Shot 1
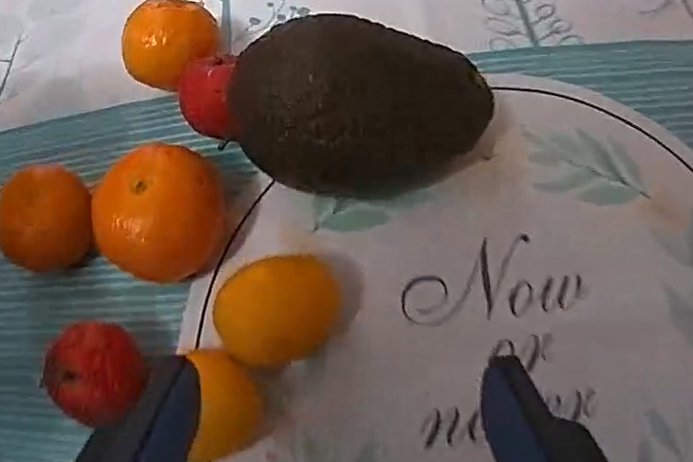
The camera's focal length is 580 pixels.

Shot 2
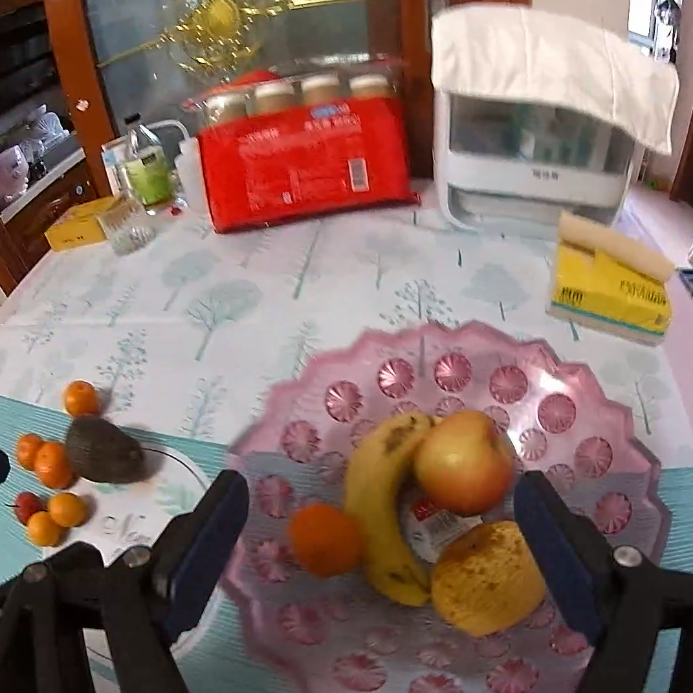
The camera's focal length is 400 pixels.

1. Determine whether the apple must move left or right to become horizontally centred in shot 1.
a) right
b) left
a
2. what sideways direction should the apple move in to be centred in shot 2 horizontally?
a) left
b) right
a
